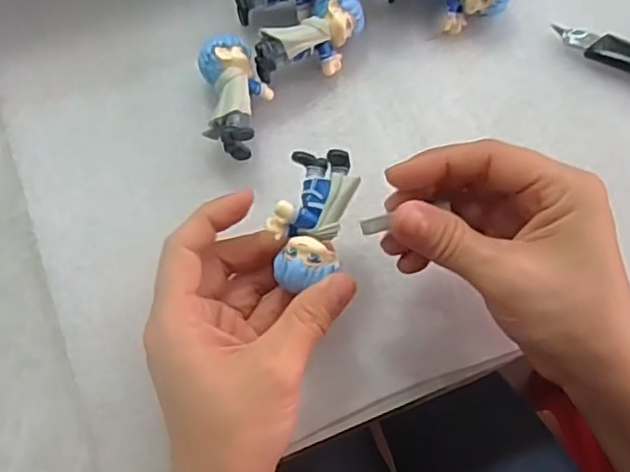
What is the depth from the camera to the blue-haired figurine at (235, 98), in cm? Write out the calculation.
Opposite edges: (231, 35), (242, 161)
True size across the view ≈ 6.5 cm
Size in pixels = √((242 − 231)² + (161 − 35)²) = 126 px
Focal length ≈ 640 px
Distance = focal length × true size / size in pixels = 640 × 6.5 / 126 = 33.0 cm
